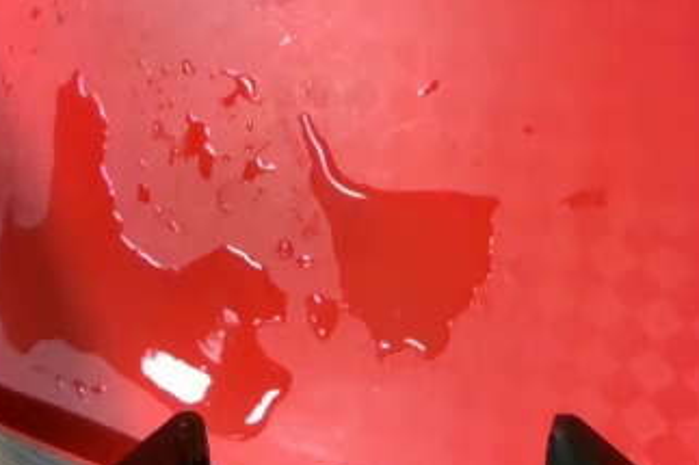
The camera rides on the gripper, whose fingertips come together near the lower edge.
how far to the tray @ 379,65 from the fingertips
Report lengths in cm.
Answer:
It measures 18.6 centimeters.
